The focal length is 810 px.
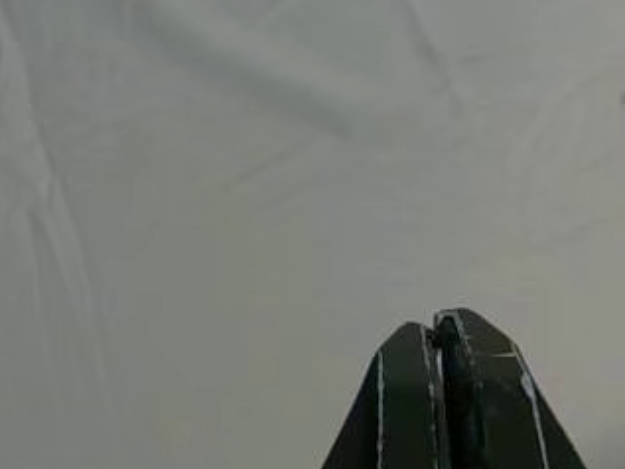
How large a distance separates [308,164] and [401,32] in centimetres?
9.9

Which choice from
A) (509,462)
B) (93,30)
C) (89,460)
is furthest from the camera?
(93,30)

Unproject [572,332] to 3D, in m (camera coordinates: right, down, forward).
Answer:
(0.122, 0.046, 0.368)

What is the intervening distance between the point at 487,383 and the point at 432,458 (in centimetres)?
1.1

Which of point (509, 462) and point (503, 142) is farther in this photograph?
point (503, 142)

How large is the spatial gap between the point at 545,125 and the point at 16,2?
35.8 centimetres

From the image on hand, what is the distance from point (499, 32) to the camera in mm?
451

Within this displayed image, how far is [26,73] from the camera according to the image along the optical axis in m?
0.52

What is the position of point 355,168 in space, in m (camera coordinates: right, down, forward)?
(0.024, -0.035, 0.436)

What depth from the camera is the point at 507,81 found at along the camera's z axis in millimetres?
435

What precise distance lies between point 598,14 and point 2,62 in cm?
36.6

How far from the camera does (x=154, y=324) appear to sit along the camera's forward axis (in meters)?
0.42

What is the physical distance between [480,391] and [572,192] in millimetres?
339

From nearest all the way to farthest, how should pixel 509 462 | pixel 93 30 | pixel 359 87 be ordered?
pixel 509 462
pixel 359 87
pixel 93 30

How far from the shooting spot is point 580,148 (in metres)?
0.41

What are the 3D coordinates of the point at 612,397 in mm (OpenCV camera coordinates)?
(136, 74, 352)

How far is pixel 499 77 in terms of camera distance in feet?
1.44

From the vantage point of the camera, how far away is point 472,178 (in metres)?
0.41

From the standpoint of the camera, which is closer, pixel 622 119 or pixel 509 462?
pixel 509 462

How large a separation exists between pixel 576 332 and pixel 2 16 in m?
0.42

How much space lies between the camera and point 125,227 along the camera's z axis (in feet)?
1.49

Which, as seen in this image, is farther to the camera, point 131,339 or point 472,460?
point 131,339

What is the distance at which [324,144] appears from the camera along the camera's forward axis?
1.472ft
